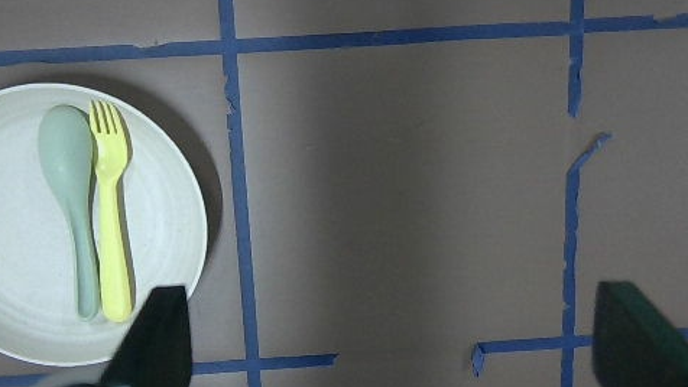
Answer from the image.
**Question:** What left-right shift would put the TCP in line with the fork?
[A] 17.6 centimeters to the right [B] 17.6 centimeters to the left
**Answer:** [B]

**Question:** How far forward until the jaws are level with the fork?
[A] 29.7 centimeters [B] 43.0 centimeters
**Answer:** [A]

